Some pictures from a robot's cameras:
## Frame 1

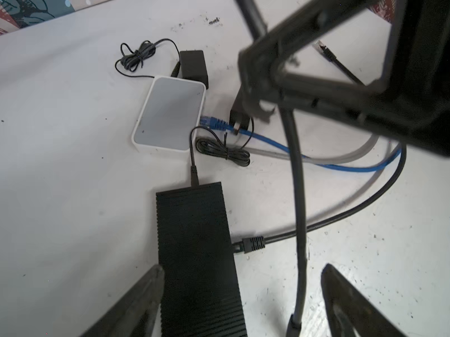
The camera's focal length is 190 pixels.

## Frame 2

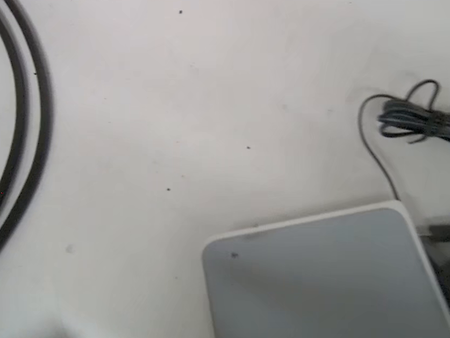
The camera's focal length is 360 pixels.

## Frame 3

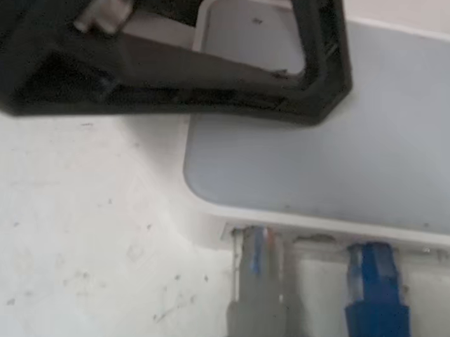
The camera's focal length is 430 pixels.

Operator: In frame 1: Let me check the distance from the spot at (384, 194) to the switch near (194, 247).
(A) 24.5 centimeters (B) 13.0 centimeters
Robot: (A) 24.5 centimeters
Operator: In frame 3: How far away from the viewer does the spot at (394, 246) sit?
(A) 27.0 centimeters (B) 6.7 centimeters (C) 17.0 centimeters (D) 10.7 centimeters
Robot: (D) 10.7 centimeters
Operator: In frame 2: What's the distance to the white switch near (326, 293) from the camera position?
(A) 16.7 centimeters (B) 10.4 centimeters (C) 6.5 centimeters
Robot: (A) 16.7 centimeters
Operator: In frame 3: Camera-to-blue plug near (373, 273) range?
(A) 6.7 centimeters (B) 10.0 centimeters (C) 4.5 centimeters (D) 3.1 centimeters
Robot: (B) 10.0 centimeters
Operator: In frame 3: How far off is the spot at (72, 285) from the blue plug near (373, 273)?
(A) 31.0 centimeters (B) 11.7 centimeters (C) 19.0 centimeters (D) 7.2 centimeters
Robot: (D) 7.2 centimeters
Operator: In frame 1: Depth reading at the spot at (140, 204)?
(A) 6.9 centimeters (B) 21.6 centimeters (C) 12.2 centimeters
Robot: (B) 21.6 centimeters
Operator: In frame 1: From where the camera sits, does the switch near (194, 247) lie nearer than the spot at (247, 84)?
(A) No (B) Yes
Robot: (A) No
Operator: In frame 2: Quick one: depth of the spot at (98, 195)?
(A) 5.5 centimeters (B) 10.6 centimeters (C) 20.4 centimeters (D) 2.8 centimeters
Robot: (C) 20.4 centimeters
